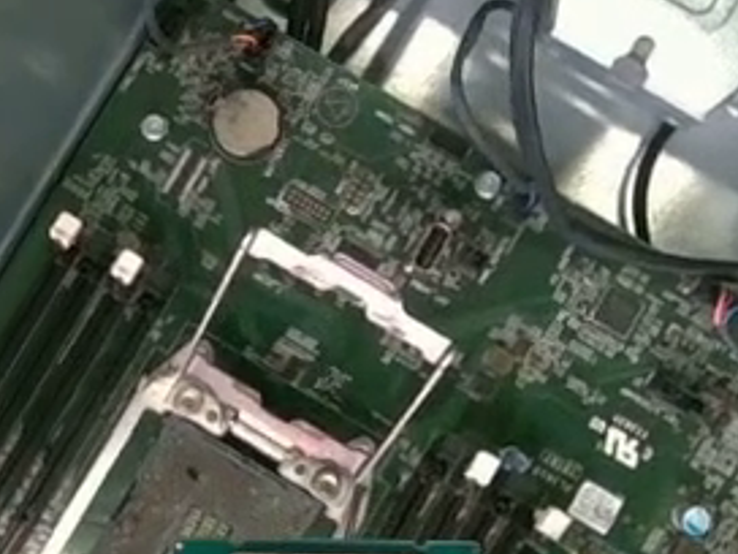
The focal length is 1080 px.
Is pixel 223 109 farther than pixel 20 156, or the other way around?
pixel 223 109

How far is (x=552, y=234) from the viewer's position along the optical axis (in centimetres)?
32.6

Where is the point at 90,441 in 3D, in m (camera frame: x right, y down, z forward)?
(-0.082, 0.048, 0.310)

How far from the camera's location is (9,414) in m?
0.308

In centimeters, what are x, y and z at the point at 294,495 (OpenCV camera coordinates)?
(-2.2, 6.3, 31.0)

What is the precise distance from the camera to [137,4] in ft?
0.985

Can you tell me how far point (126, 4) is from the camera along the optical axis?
0.292 m

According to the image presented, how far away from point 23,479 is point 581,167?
7.65 inches

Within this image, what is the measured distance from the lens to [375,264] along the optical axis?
321 millimetres

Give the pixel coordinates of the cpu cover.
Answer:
[348, 283]

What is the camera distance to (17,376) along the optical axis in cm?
30.9

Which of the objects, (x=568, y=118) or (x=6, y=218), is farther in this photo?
(x=568, y=118)

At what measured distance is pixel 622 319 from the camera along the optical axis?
32.5 cm

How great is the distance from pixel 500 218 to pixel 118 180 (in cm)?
11.4

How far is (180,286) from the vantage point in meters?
0.316

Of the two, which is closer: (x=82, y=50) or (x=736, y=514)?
(x=82, y=50)

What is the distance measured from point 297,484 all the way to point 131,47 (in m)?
0.137

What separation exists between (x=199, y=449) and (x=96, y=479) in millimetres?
31
